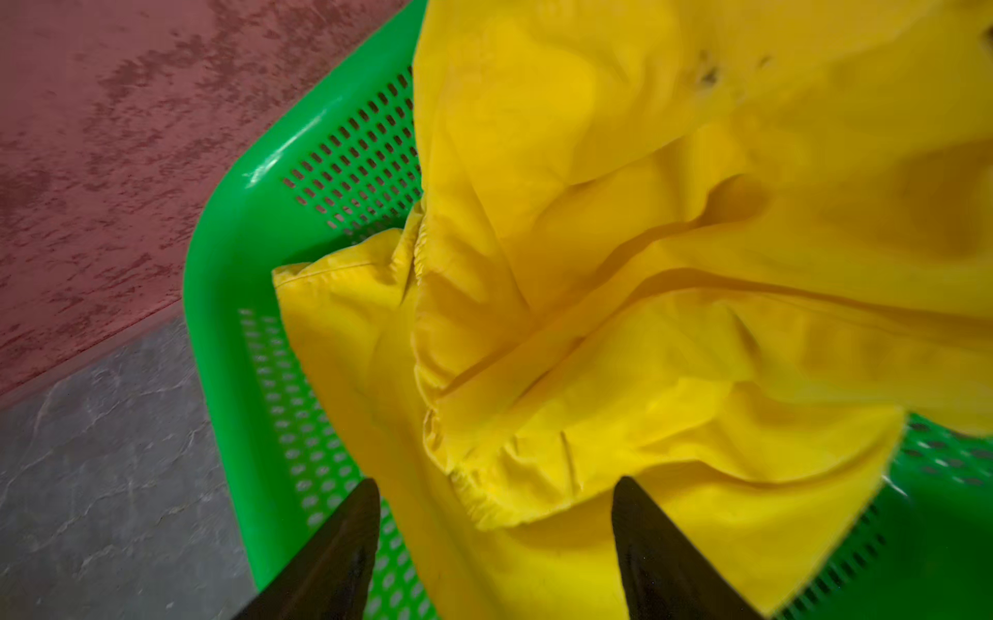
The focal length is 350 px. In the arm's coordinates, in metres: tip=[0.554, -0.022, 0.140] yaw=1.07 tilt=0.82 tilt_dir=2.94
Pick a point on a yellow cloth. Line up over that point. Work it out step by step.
Yellow cloth: pixel (684, 278)
Spot straight below the gripper: (531, 470)
Offset right in the image ≈ 0.065 m
Offset up in the image ≈ 0.065 m
Image right, in the arm's axes = (cos(yaw), sin(yaw)) = (cos(1.07), sin(1.07)) = (0.480, 0.877)
Image up, in the arm's axes = (-sin(yaw), cos(yaw)) = (-0.877, 0.480)
Move = offset right × image right + offset up × image up = 0.065 × (0.480, 0.877) + 0.065 × (-0.877, 0.480) = (-0.026, 0.088) m
New position = tip + move = (0.554, -0.022) + (-0.026, 0.088) = (0.528, 0.066) m
Distance to move = √((-0.026)² + 0.088²) = 0.092 m
Lined up to begin with (within 0.02 m)? 0.092 ≥ 0.02, so no
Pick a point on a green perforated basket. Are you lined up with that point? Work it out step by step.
Green perforated basket: pixel (326, 182)
Spot straight below the gripper: (531, 470)
Offset right in the image ≈ -0.114 m
Offset up in the image ≈ 0.147 m
Image right, in the arm's axes = (cos(yaw), sin(yaw)) = (cos(1.07), sin(1.07)) = (0.480, 0.877)
Image up, in the arm's axes = (-sin(yaw), cos(yaw)) = (-0.877, 0.480)
Move = offset right × image right + offset up × image up = -0.114 × (0.480, 0.877) + 0.147 × (-0.877, 0.480) = (-0.184, -0.029) m
New position = tip + move = (0.554, -0.022) + (-0.184, -0.029) = (0.370, -0.051) m
Distance to move = √((-0.184)² + (-0.029)²) = 0.186 m
Lined up (within 0.02 m)? 0.186 ≥ 0.02, so no
